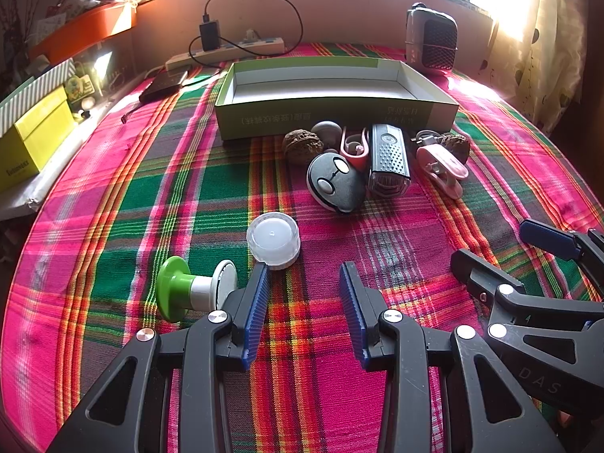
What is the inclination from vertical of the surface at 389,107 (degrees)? 1
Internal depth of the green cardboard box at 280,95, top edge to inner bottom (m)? 0.034
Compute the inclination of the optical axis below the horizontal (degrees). 53
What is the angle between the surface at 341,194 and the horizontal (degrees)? 24
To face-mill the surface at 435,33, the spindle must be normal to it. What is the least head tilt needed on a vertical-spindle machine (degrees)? 80
